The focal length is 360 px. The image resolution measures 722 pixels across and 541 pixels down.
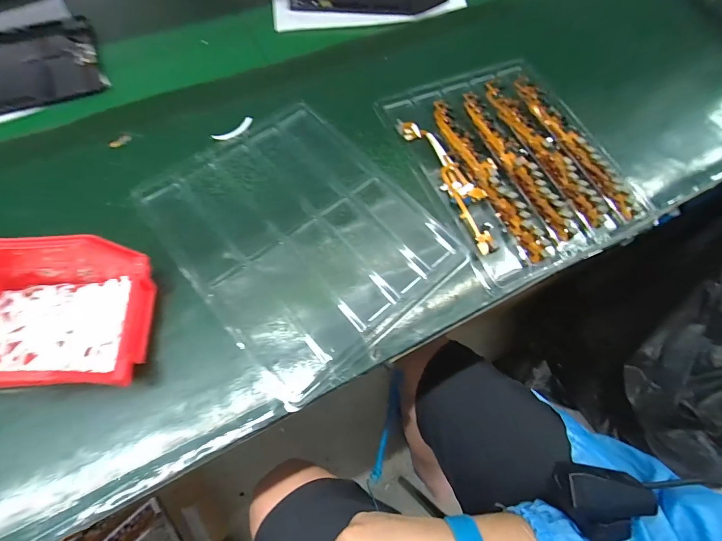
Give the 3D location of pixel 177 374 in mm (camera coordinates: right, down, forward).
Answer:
(-155, 87, 303)

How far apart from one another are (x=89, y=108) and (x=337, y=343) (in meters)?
0.406

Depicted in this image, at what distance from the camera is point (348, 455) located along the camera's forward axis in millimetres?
928

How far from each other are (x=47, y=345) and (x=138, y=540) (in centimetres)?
63.2

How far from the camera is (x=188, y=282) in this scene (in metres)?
0.330

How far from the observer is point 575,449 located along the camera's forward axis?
43.2cm

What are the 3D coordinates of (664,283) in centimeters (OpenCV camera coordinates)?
(58.5, 2.5, 69.5)

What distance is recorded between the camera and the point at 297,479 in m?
0.505

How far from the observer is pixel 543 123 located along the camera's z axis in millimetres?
443

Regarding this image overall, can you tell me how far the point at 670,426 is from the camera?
707 mm

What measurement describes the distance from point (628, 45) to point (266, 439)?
1241 mm

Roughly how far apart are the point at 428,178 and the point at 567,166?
16.2cm

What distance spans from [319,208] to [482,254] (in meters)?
0.172

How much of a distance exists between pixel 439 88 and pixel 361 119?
4.57 inches

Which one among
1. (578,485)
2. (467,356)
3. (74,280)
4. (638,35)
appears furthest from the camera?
(638,35)

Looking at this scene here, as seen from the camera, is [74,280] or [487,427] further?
[487,427]

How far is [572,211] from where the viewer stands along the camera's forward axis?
39.0cm

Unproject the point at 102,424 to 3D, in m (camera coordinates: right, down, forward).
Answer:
(-0.203, 0.121, 0.283)

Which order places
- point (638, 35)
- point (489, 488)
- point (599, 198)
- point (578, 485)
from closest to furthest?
point (578, 485), point (599, 198), point (489, 488), point (638, 35)

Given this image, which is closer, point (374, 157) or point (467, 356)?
point (374, 157)

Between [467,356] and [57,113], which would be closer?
[57,113]

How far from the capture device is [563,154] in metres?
0.423

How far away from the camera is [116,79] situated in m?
0.455
